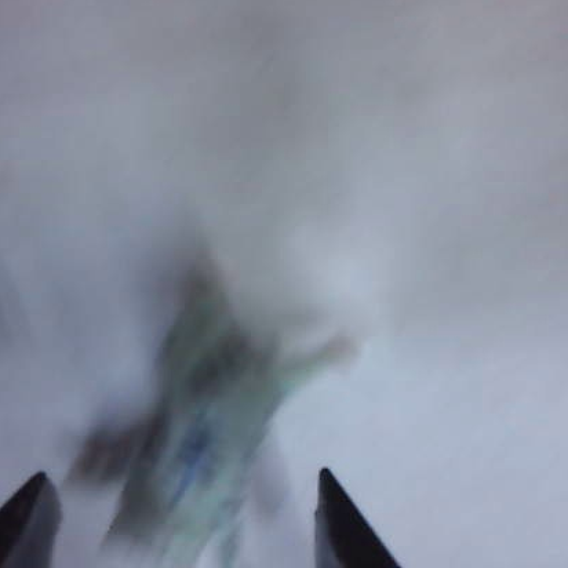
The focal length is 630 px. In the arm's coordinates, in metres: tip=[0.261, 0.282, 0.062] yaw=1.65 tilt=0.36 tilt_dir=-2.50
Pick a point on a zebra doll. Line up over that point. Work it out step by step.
Zebra doll: pixel (214, 418)
Spot straight below the gripper: (238, 378)
Error right in the image: about -0.005 m
Error up in the image: about -0.010 m
Image right, in the arm's axes = (cos(yaw), sin(yaw)) = (cos(1.65), sin(1.65)) = (-0.079, 0.997)
Image up, in the arm's axes = (-sin(yaw), cos(yaw)) = (-0.997, -0.079)
Move = error right * image right + error up * image up = -0.005 * (-0.079, 0.997) + (-0.010) * (-0.997, -0.079) = (0.010, -0.004) m
New position = tip + move = (0.261, 0.282) + (0.010, -0.004) = (0.271, 0.278) m
Distance to move = sqrt(0.010^2 + (-0.004)^2) = 0.011 m
Lined up to begin with (within 0.02 m)? 0.011 < 0.02, so yes
